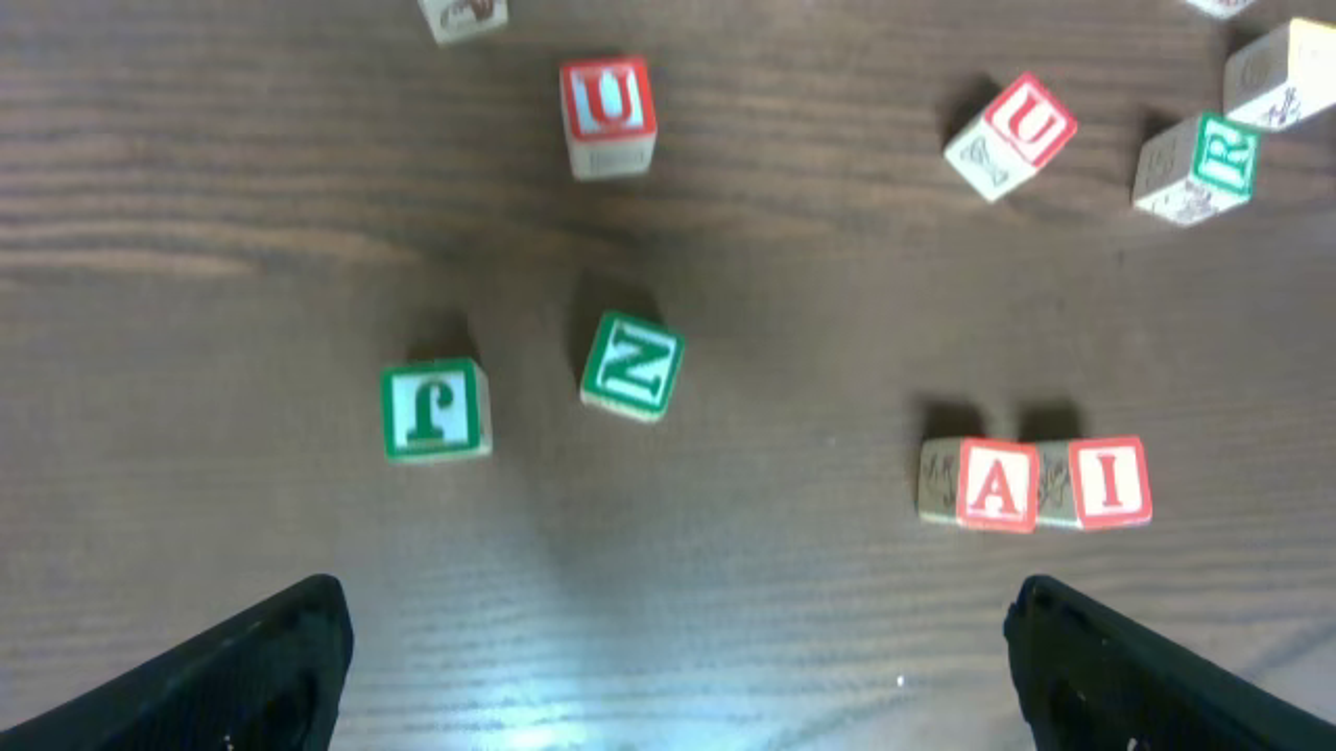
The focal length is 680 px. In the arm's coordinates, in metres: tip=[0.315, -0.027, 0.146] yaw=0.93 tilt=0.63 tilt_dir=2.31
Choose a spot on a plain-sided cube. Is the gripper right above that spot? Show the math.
Plain-sided cube: pixel (433, 393)
Spot straight below the gripper: (608, 536)
Offset right in the picture ≈ -0.058 m
Offset up in the picture ≈ 0.046 m
Picture right, in the arm's axes = (cos(yaw), sin(yaw)) = (cos(0.93), sin(0.93)) = (0.598, 0.802)
Picture up, in the arm's axes = (-sin(yaw), cos(yaw)) = (-0.802, 0.598)
Move = offset right × picture right + offset up × picture up = -0.058 × (0.598, 0.802) + 0.046 × (-0.802, 0.598) = (-0.072, -0.019) m
Goal = tip + move = (0.315, -0.027) + (-0.072, -0.019) = (0.243, -0.046) m
Distance to move = √((-0.072)² + (-0.019)²) = 0.074 m
Lined up (within 0.02 m)? 0.074 ≥ 0.02, so no
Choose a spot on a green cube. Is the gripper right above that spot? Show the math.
Green cube: pixel (633, 366)
Spot straight below the gripper: (608, 536)
Offset right in the picture ≈ 0.006 m
Offset up in the picture ≈ 0.058 m
Picture right, in the arm's axes = (cos(yaw), sin(yaw)) = (cos(0.93), sin(0.93)) = (0.598, 0.802)
Picture up, in the arm's axes = (-sin(yaw), cos(yaw)) = (-0.802, 0.598)
Move = offset right × picture right + offset up × picture up = 0.006 × (0.598, 0.802) + 0.058 × (-0.802, 0.598) = (-0.043, 0.039) m
Goal = tip + move = (0.315, -0.027) + (-0.043, 0.039) = (0.272, 0.012) m
Distance to move = √((-0.043)² + 0.039²) = 0.058 m
Lined up (within 0.02 m)? 0.058 ≥ 0.02, so no
